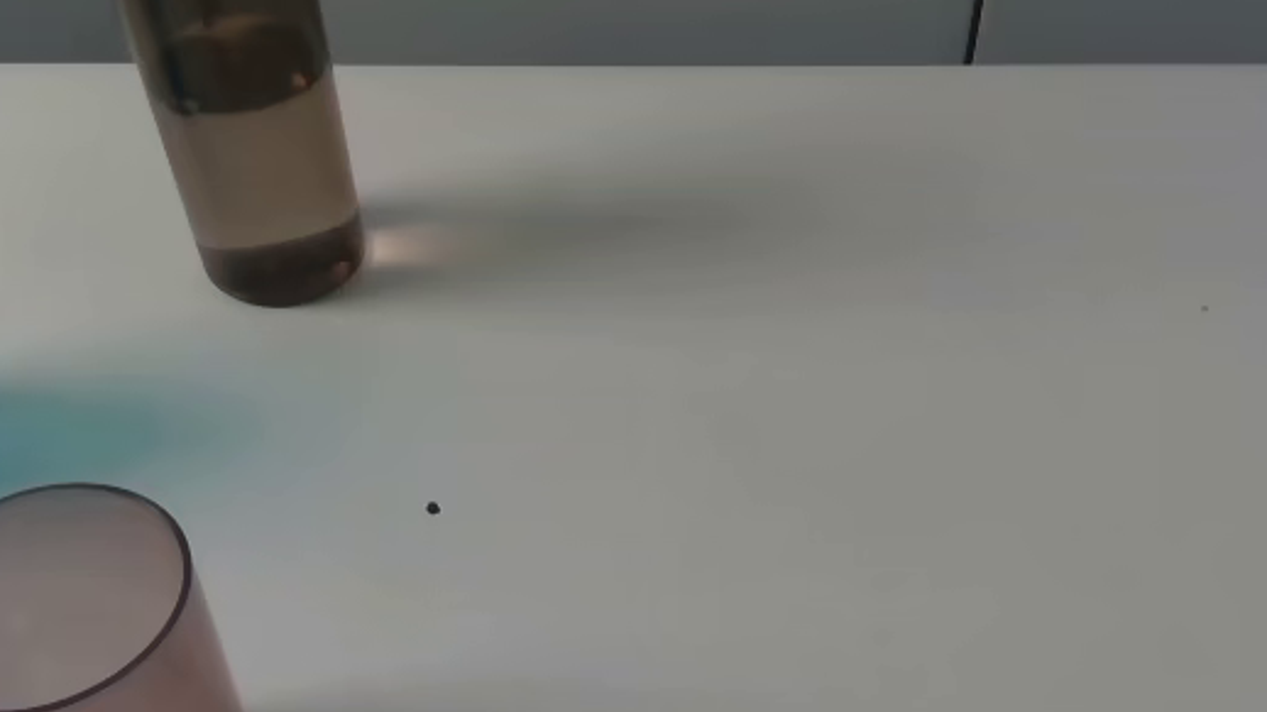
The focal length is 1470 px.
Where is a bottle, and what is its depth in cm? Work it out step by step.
Location: (253, 116)
Edges: (153, 107), (331, 73)
Size in pixels = √((331 - 153)² + (107 - 73)²) = 181 px
Actual size ≈ 6.1 cm
Depth = focal length · actual size / size in pixels = 1470 · 6.1 / 181 = 49.5 cm
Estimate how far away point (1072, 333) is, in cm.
52.5
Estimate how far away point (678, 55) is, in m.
0.786
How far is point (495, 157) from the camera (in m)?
0.624
